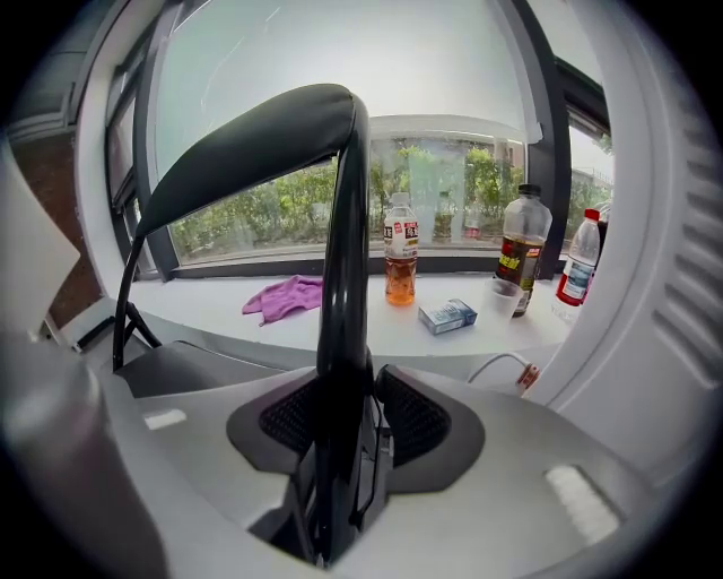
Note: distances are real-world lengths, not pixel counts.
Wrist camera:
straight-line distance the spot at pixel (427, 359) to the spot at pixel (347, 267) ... 0.197 metres.
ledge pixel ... (476, 338)
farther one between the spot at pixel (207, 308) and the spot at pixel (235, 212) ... The spot at pixel (235, 212).
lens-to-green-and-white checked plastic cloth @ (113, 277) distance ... No green-and-white checked plastic cloth in view.
